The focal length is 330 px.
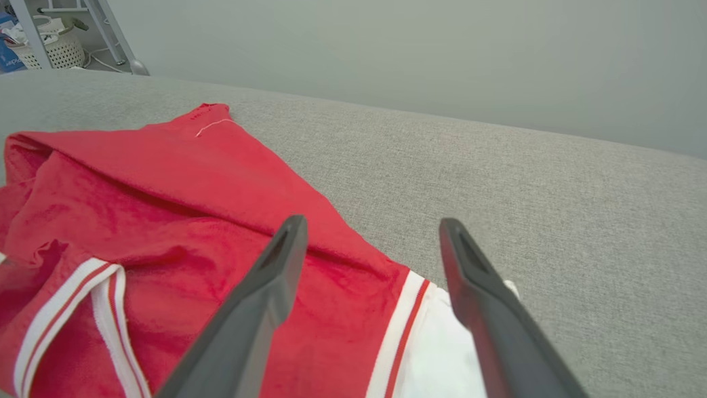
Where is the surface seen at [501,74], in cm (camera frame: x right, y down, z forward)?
(21.8, -18.2, 48.1)

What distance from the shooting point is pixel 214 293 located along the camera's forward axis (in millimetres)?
202

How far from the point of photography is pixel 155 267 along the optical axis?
20.7 cm

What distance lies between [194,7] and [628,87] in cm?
71.2

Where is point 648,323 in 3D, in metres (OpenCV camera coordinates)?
(0.175, 0.074, 0.189)

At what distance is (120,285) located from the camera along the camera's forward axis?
0.19 m

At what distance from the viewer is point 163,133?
0.943 feet

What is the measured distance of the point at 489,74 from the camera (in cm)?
48.7

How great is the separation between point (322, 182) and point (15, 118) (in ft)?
1.25

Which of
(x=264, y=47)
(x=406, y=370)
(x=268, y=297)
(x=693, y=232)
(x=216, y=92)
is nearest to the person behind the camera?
(x=268, y=297)

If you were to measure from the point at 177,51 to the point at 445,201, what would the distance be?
0.69 m

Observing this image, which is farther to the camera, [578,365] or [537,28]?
[537,28]

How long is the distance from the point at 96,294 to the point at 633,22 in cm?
58.2

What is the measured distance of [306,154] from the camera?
304 millimetres

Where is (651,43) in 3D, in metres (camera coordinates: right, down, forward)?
(0.367, -0.192, 0.387)

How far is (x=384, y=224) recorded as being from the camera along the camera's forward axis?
243 mm

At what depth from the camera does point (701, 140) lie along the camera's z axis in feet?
1.44

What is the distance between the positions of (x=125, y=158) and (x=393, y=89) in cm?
42.6

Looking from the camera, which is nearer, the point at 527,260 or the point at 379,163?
the point at 527,260

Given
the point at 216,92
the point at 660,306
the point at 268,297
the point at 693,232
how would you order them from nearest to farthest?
the point at 268,297, the point at 660,306, the point at 693,232, the point at 216,92

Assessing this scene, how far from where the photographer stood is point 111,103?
15.13 inches

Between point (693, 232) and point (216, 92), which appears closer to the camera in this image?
point (693, 232)

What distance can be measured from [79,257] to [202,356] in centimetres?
18.1
